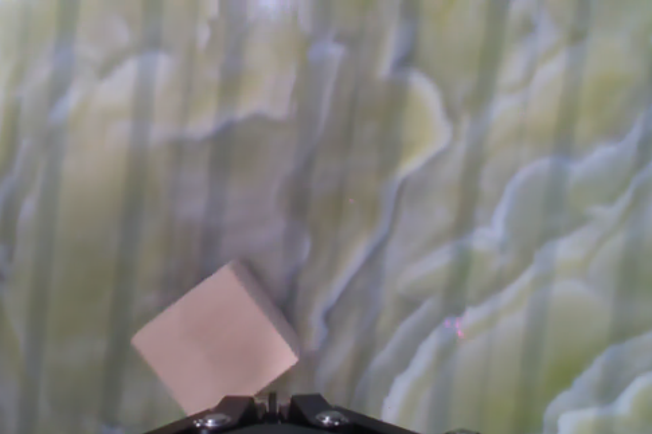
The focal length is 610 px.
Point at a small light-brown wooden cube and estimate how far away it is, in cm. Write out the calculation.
Pixel: (237, 355)
Opposite edges: (182, 297), (256, 393)
Size in pixels = √((256 - 182)² + (393 - 297)²) = 121 px
True size ≈ 4.6 cm
Distance = focal length × true size / size in pixels = 610 × 4.6 / 121 = 23.2 cm
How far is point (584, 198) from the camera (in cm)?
28.7
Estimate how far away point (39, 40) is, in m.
0.289
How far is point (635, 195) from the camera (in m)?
0.286
